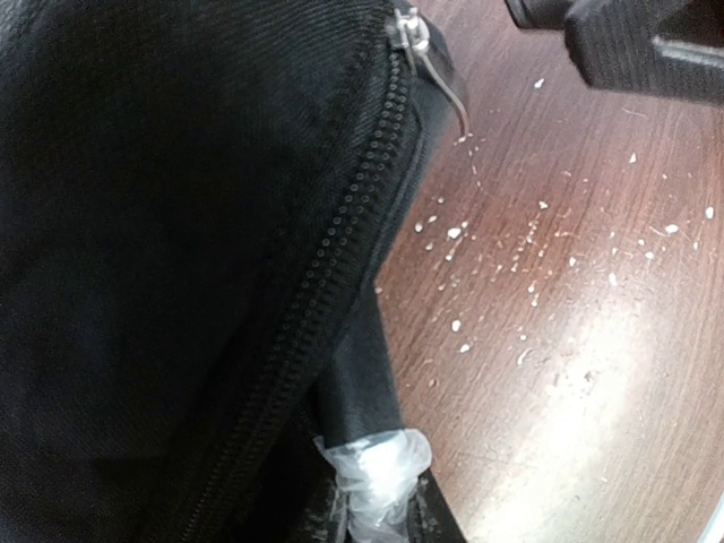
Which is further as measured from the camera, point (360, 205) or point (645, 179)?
point (645, 179)

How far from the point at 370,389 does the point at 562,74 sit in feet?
0.668

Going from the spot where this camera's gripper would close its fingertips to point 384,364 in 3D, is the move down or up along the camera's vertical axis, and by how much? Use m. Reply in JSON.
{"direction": "up", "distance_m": 0.036}

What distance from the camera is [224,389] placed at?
0.065 metres

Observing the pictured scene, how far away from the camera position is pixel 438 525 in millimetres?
63

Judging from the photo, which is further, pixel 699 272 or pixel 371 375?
pixel 699 272

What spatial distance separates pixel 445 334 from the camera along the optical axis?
152mm

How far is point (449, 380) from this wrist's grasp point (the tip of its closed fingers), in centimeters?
6.4

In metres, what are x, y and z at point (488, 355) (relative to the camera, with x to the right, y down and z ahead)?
(0.047, 0.030, 0.148)

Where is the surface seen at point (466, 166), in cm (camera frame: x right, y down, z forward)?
(4.5, -5.4, 16.9)

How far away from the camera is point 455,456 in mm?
140

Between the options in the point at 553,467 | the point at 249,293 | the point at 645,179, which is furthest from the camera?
the point at 645,179

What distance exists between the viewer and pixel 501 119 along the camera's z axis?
0.173 m

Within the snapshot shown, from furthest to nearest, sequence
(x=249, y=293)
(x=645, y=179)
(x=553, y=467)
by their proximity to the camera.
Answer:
(x=645, y=179) > (x=553, y=467) > (x=249, y=293)

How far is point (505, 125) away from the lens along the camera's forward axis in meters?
0.172

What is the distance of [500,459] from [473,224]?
0.101 m

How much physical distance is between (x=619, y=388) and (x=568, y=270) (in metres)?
0.056

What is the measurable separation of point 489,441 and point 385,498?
0.274 ft

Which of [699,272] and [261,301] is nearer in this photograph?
[261,301]

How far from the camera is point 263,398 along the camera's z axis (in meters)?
0.064

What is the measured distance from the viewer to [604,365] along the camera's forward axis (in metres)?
0.138

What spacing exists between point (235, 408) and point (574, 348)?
0.135 meters

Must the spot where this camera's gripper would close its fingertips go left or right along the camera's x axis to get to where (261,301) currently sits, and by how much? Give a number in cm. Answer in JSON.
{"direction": "left", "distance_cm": 2.0}

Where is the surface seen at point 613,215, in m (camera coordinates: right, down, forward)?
(0.114, -0.032, 0.153)

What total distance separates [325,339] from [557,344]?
0.382 feet

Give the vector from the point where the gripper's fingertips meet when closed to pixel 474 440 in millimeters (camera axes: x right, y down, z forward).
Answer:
(40, 10, 47)

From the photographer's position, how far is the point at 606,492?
12.4 cm
